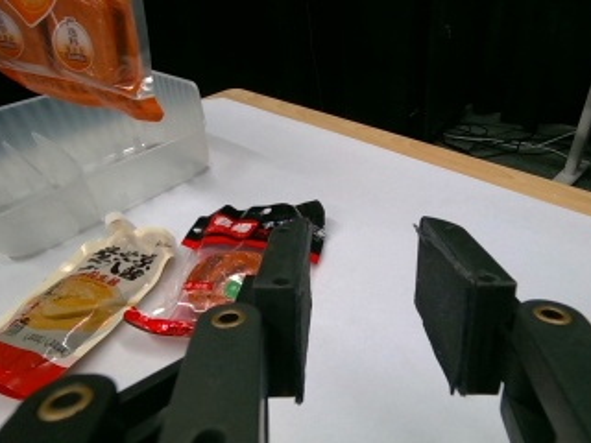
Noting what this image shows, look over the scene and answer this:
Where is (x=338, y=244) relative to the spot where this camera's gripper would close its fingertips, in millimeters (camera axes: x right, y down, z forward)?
(18, 11, 222)

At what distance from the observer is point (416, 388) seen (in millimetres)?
222

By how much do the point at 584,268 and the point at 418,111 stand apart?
4.991 feet

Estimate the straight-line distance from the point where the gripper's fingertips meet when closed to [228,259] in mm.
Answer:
203

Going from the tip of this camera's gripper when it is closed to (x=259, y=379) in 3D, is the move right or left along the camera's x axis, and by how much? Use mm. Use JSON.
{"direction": "left", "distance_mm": 23}

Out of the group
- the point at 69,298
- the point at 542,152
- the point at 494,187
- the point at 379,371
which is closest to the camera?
the point at 379,371

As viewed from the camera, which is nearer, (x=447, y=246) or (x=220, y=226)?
(x=447, y=246)

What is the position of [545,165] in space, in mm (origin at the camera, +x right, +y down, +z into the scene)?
(1068, -241, 1619)

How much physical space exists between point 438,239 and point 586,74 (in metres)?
2.088

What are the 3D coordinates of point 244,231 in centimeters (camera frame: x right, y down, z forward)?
(-4.0, 0.8, 33.0)

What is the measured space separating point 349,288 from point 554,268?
0.152 meters

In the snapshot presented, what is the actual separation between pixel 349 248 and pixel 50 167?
1.162 feet

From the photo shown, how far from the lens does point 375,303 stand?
0.276 m

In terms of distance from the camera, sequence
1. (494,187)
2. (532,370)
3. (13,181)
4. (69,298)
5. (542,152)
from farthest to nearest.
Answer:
(542,152)
(13,181)
(494,187)
(69,298)
(532,370)

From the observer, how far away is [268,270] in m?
0.079

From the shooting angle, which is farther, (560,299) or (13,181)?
(13,181)

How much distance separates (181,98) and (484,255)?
1.417 feet

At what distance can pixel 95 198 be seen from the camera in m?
0.386

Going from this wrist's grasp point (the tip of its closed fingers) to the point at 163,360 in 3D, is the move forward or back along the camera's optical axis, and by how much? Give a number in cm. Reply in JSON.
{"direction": "forward", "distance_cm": 15.2}

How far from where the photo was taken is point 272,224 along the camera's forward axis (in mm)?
339

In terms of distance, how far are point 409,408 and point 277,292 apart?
0.179 m

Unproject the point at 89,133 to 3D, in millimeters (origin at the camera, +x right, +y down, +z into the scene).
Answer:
(-236, -101, 482)

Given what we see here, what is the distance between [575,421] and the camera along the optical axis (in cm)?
4.5

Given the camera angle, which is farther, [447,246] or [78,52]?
[78,52]

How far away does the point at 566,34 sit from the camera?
5.226 feet

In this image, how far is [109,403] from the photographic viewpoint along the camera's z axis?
0.056m

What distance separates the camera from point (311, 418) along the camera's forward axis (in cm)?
21.8
